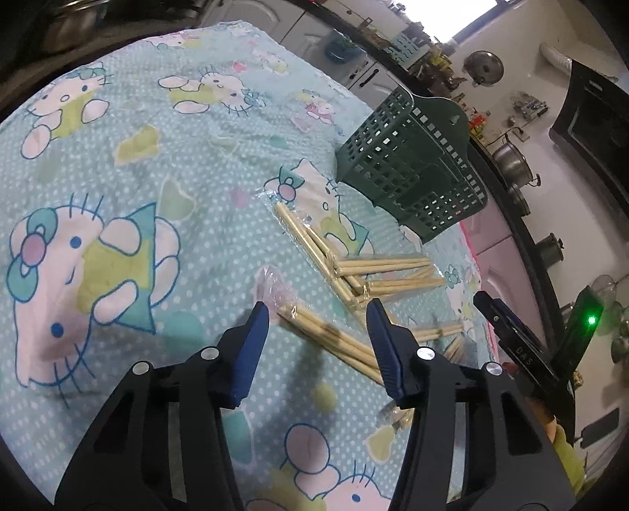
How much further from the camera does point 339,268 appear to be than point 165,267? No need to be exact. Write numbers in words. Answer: seven centimetres
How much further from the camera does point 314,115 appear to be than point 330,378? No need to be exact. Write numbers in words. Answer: seventeen centimetres
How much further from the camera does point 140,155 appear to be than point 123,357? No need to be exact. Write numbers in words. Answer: five centimetres
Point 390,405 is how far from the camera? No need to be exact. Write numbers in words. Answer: fifteen centimetres
